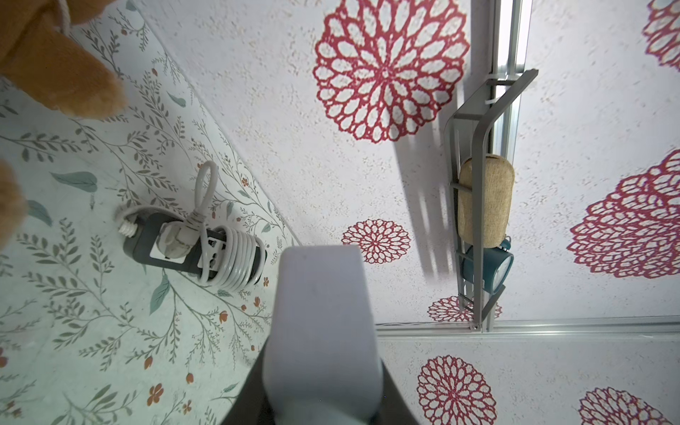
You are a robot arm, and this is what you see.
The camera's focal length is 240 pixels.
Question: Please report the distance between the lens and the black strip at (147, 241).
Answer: about 22.4 cm

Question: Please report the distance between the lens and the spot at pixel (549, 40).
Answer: about 28.3 cm

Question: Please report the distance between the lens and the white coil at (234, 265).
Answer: about 27.9 cm

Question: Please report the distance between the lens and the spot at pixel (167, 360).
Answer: about 25.1 cm

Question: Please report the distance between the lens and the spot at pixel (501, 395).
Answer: about 67.7 cm

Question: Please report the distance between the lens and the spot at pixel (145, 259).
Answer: about 22.4 cm

